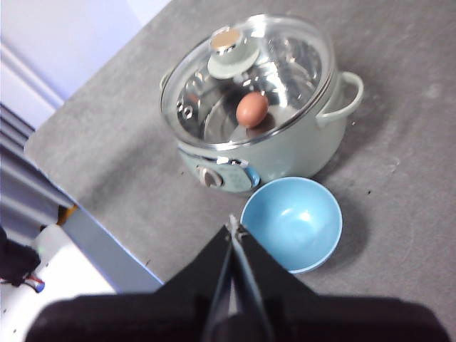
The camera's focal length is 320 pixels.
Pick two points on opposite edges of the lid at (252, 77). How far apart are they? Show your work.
Actual span ≈ 22.2 cm
Opposite edges: (174, 132), (320, 31)
Span in the image = √((320 - 174)² + (132 - 31)²) = 178 px
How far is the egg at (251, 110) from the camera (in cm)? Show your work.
Actual span ≈ 5.1 cm
Opposite edges: (244, 125), (260, 93)
Span in the image = √((260 - 244)² + (125 - 93)²) = 36 px
Distance = focal length × actual span / span in the image = 320 × 5.1 / 36 = 45.3 cm
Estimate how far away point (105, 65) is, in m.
0.863
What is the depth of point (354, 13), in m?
0.620
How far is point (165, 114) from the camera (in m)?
0.438
